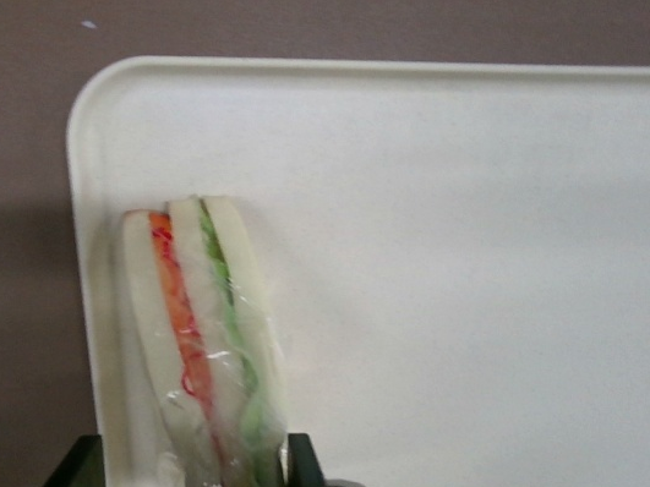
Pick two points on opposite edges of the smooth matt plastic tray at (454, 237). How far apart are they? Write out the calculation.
True span ≈ 20.9 cm
Edges: (358, 61), (358, 481)
Span in the image = 481 - 61 = 420 px
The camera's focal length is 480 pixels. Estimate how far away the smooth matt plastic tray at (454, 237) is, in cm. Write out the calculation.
Depth = focal length * true span / span in the image = 480 * 20.9 / 420 = 23.9 cm
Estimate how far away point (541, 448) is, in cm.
26.6
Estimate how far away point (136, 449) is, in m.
0.234
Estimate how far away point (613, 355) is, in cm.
25.6
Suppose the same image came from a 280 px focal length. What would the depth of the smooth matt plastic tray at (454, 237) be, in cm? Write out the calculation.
Depth = focal length * true span / span in the image = 280 * 20.9 / 420 = 13.9 cm
